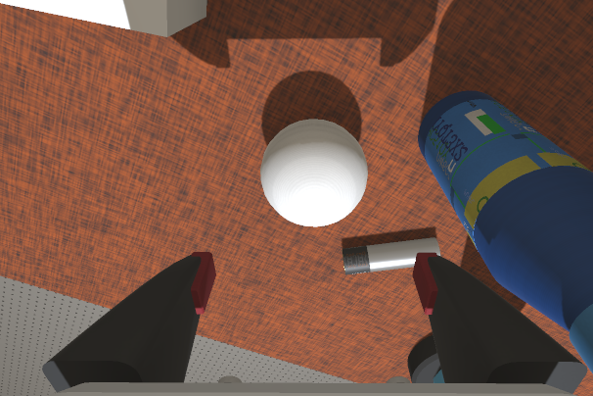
(1) Find the left/right offset of the bottle relative to the tips of the gripper. (Unit: metres) Use a full sentence.
Solution: The left/right gap between the gripper fingers and the bottle measures 0.070 m to the right.
(2) If the gripper were to line up with the battery, would it shift left or right? Use a full sentence.
Solution: Relative to the gripper, the battery is on the right.
(3) Do you know how far the fingertips are from the ball in metres? Use a full sentence.
Solution: Right now, the ball is 0.048 m from the gripper tips.
(4) The spot at pixel x=549, y=18 — left of the gripper or not? Reply YES or NO.
Solution: NO
(5) How far are the tips of the gripper jaws from the spot at pixel x=99, y=253 in metres? Reply in plain English.
Solution: Straight-line range from the fingertips to the spot at pixel x=99, y=253: 0.202 m.
(6) Report fingertip-to-spot at pixel x=118, y=128 range. (Unit: metres) Use a full sentence.
Solution: The distance from the fingertips to the spot at pixel x=118, y=128 is 0.150 m.
